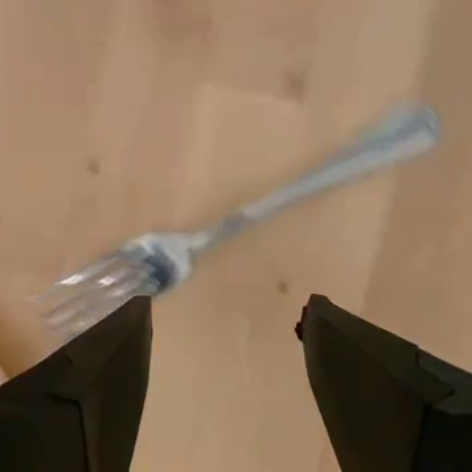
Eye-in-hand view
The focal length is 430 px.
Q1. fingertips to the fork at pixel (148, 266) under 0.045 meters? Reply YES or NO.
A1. NO

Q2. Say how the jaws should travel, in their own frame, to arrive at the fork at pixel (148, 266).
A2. 0.031 meters to the left, then 0.021 meters down, then 0.079 meters forward

